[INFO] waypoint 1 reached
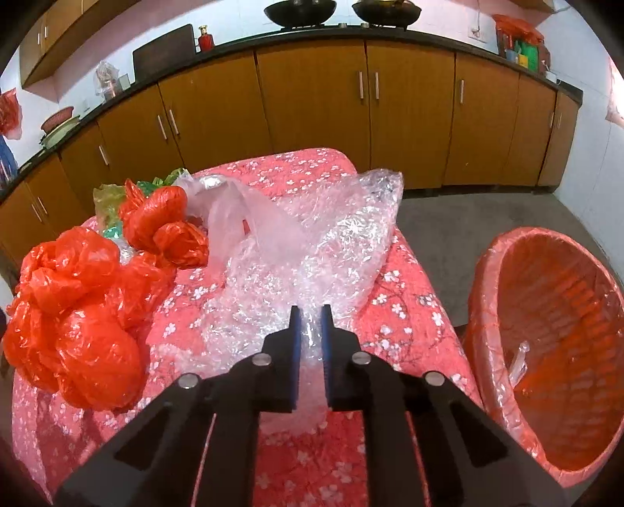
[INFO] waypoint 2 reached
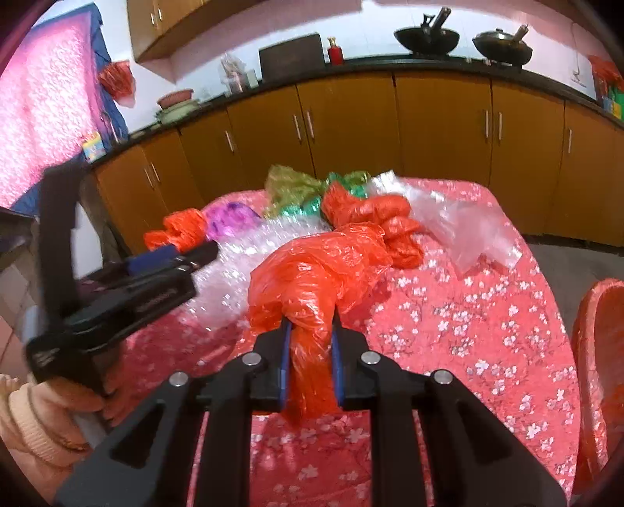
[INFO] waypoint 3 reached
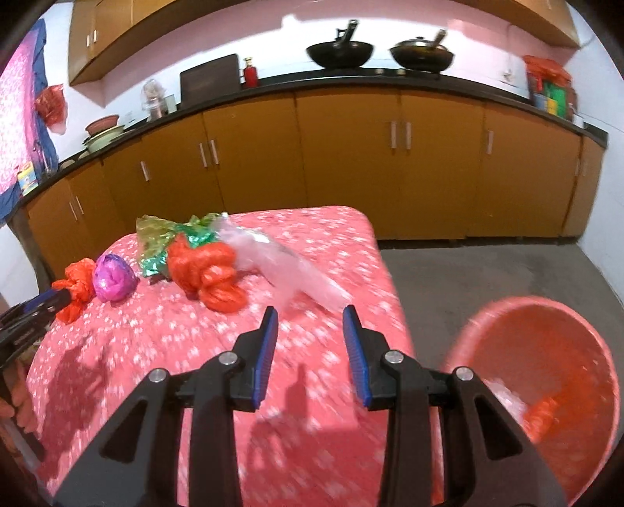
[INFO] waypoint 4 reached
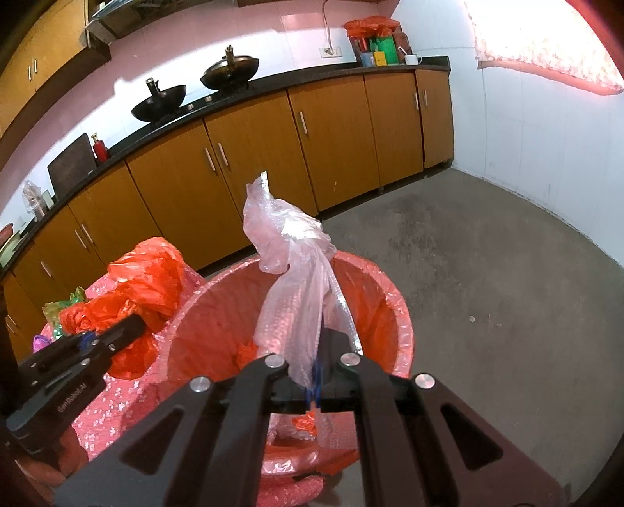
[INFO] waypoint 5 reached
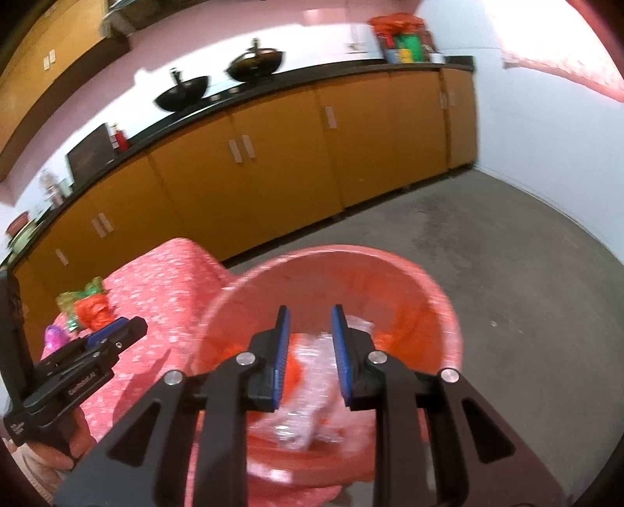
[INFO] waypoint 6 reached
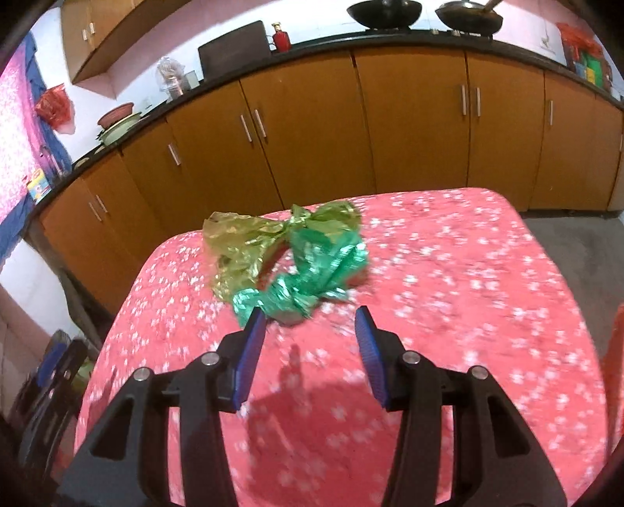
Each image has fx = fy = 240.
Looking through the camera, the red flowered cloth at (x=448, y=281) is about 0.182 meters away.
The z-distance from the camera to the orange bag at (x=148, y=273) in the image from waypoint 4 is 0.147 meters.
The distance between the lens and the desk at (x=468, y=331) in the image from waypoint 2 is 0.154 meters.
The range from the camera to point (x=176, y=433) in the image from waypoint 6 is 0.132 meters.
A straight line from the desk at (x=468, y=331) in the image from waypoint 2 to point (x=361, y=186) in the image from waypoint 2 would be 0.224 meters long.
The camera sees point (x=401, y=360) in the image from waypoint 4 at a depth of 0.175 meters.
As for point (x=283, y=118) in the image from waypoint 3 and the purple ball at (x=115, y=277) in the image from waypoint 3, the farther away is point (x=283, y=118) in the image from waypoint 3.
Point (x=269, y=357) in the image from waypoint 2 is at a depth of 0.080 meters.
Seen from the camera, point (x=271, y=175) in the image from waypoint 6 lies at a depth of 0.885 meters.
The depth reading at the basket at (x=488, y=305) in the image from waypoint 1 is 0.134 meters.
